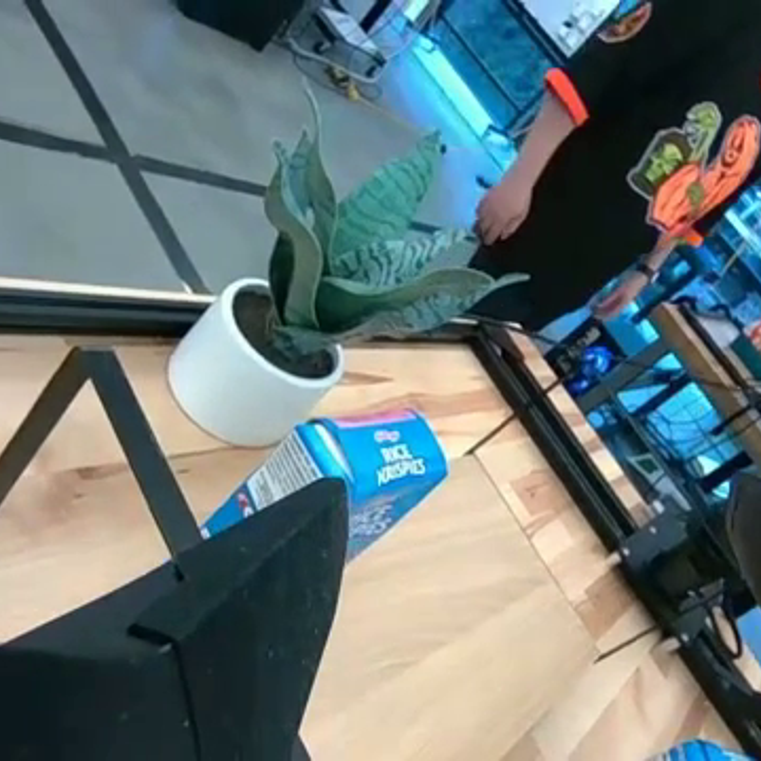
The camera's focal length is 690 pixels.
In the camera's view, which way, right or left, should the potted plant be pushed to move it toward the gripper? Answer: right
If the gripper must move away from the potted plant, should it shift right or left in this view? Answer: right
